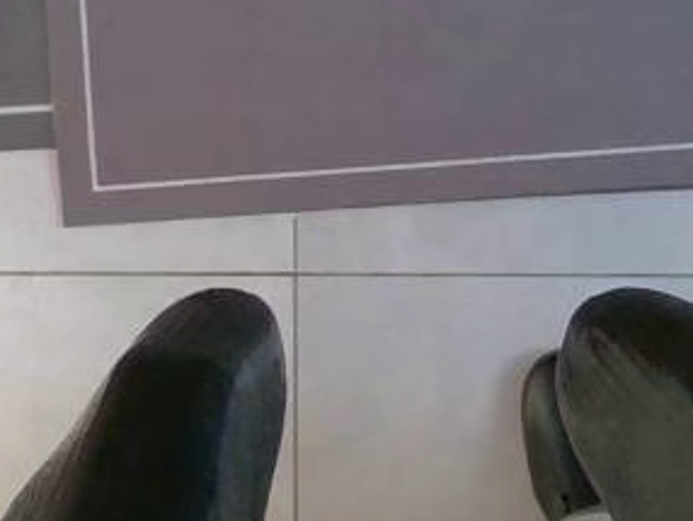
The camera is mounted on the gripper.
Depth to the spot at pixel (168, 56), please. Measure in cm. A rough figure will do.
65 cm.
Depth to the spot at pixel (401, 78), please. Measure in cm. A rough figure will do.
64 cm.
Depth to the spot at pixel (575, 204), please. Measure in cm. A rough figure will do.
63 cm.
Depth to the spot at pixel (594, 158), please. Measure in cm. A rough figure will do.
63 cm.
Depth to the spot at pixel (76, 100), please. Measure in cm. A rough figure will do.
66 cm.
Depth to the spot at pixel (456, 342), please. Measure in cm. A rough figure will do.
65 cm.
